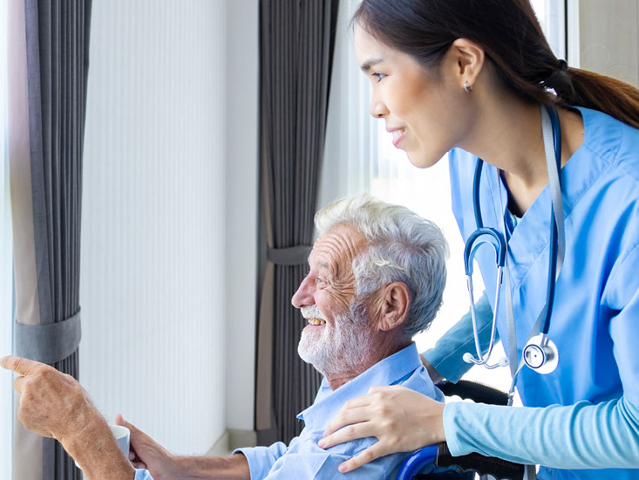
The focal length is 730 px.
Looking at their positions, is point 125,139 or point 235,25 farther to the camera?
point 235,25

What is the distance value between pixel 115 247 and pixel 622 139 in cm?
153

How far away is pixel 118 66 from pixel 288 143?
1.33 meters

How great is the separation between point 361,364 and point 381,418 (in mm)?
297

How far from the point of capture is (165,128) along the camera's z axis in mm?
2609

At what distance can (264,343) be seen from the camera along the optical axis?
3.51 metres

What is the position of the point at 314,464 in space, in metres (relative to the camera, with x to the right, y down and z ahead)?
(-0.01, 0.36, 1.18)

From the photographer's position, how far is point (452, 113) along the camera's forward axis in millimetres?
1112

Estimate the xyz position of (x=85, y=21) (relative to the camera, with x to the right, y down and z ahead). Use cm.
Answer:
(-58, -54, 176)

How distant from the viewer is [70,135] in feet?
5.49

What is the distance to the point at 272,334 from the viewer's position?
352cm

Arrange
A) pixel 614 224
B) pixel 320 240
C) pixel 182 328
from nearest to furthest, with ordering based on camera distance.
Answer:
1. pixel 614 224
2. pixel 320 240
3. pixel 182 328

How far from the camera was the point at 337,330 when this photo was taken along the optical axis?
4.51 feet

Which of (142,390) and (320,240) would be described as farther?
(142,390)

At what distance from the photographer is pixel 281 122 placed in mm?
3430

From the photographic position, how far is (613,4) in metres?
3.56

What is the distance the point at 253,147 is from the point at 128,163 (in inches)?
49.9

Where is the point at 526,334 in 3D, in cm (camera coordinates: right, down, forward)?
(34, 16, 126)

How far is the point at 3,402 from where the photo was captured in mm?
1599

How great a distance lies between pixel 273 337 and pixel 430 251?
221 centimetres

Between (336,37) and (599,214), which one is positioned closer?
(599,214)

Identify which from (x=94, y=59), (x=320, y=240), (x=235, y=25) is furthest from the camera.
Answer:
(x=235, y=25)

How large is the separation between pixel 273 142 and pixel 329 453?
94.9 inches
